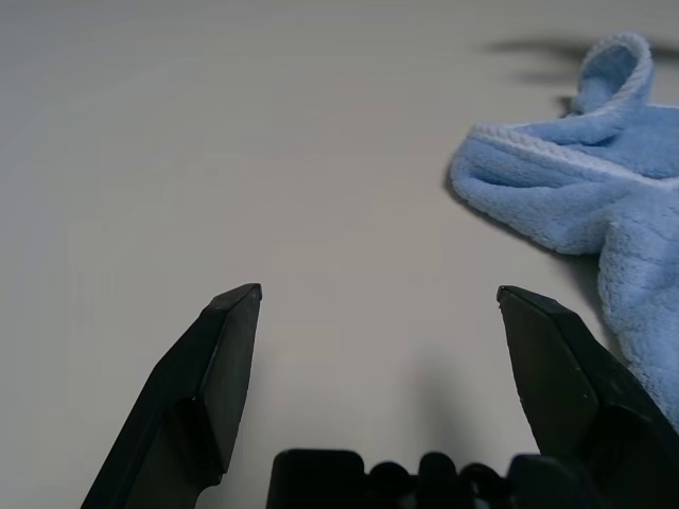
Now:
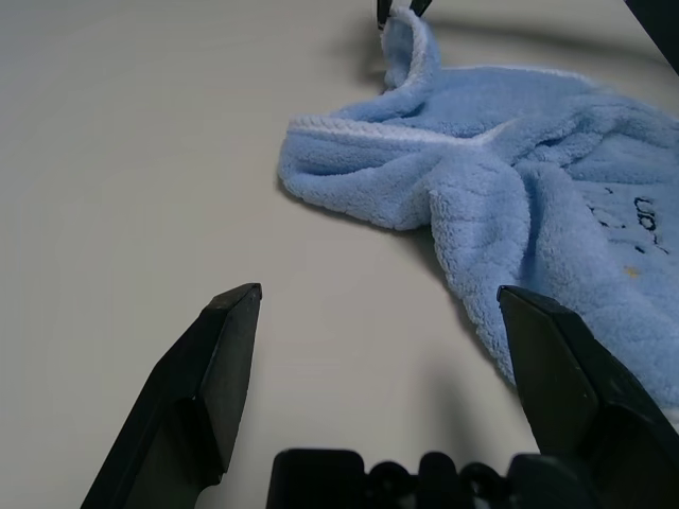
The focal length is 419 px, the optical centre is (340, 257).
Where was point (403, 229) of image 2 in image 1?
[565, 253]
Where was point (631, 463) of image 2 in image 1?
on the gripper
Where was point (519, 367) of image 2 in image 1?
on the gripper
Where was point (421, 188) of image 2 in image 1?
[601, 217]
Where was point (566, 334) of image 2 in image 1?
on the gripper
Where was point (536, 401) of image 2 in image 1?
on the gripper
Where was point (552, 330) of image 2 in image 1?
on the gripper
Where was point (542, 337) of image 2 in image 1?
on the gripper
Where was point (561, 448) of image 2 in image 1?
on the gripper
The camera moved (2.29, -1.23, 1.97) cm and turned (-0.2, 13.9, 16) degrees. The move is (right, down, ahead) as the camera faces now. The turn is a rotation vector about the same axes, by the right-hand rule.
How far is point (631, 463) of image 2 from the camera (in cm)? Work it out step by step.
Match in image 1: it moves with the camera, so can't triangulate
Depth: about 6.8 cm
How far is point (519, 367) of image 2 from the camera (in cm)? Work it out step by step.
Match in image 1: it moves with the camera, so can't triangulate
Depth: about 10.4 cm
